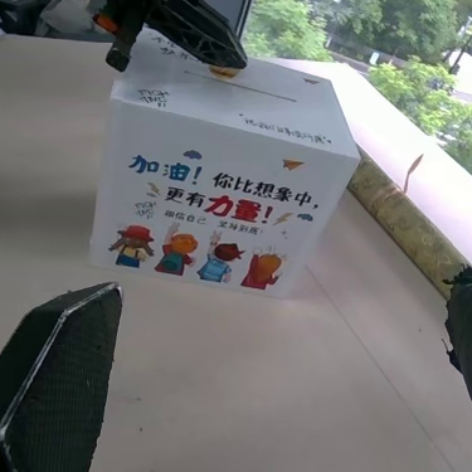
Give your best guess for how wide the white box is. Answer: around 6.7 inches
How far into the scene is the white box, counting from the camera? Answer: around 13.9 inches
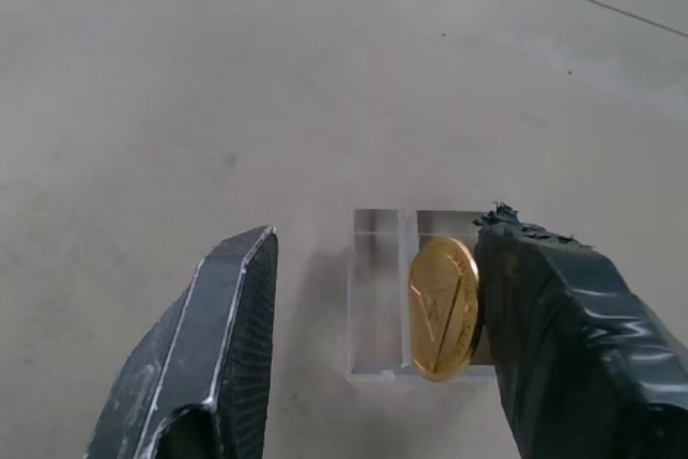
How far into the scene is the gold coin, counting from the camera? Answer: around 3.8 inches
